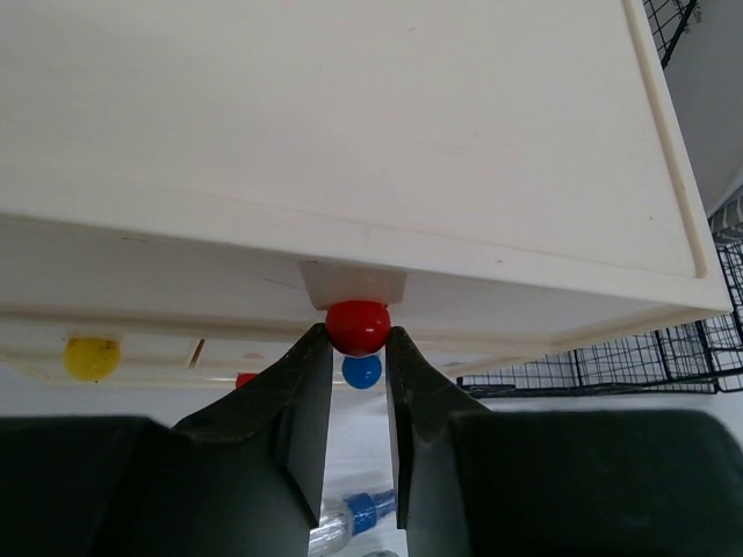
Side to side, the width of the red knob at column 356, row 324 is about 18 millimeters.
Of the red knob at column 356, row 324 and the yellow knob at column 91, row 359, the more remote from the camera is the yellow knob.
